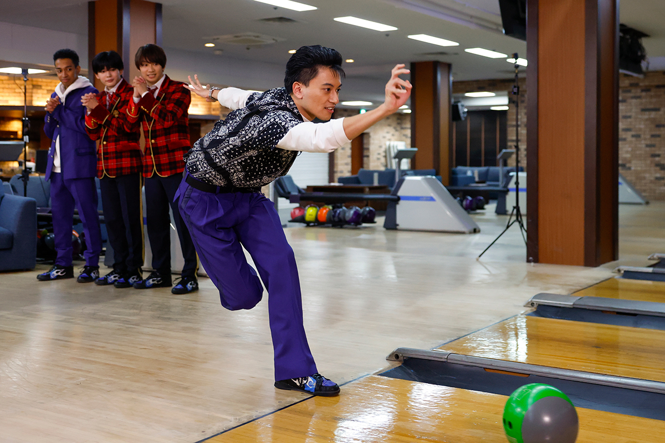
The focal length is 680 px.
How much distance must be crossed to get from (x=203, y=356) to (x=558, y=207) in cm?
389

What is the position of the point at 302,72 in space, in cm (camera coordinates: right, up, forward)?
(-10, 49, 225)

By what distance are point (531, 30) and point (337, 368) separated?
4.22 metres

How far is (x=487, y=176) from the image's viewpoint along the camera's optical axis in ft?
56.4

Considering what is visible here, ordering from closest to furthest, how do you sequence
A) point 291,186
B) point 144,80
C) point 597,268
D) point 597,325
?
point 597,325 → point 144,80 → point 597,268 → point 291,186

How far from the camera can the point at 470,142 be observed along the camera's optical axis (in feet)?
65.0

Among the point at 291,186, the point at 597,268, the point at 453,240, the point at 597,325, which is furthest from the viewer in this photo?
the point at 291,186

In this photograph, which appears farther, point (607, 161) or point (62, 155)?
point (607, 161)

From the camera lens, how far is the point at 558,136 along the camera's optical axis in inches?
229

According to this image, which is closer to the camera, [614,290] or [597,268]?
[614,290]

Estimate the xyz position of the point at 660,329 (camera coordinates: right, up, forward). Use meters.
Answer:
(1.70, -0.56, 3.54)

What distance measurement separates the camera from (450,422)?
7.05ft

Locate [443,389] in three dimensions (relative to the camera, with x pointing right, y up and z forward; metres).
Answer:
(0.41, -0.62, 2.52)

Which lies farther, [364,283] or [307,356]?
[364,283]

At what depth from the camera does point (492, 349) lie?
305 cm

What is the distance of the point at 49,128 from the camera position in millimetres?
4895

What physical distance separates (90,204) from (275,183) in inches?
235

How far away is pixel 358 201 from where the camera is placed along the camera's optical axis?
453 inches

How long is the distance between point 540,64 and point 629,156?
11.6 meters

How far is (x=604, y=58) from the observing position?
227 inches

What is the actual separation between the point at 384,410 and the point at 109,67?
3257 millimetres

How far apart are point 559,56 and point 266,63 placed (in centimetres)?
894

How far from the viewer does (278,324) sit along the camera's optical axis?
2354 millimetres
